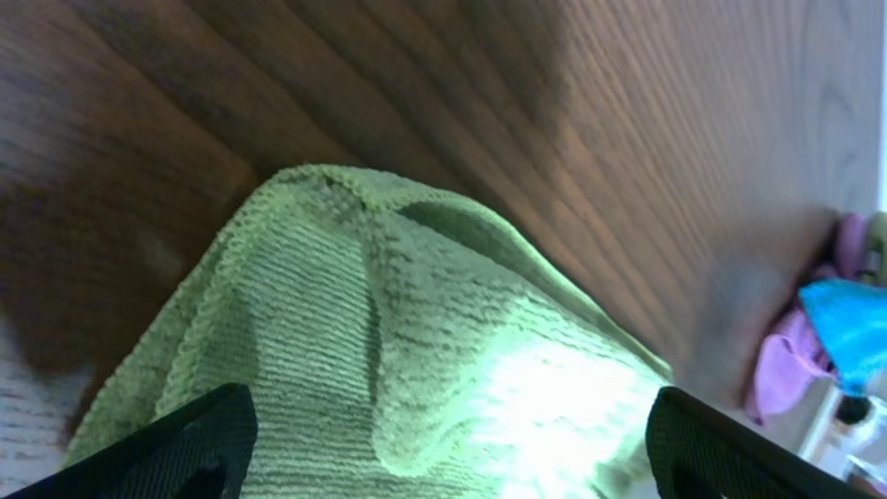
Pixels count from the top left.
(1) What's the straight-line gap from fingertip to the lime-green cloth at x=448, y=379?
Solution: 17 mm
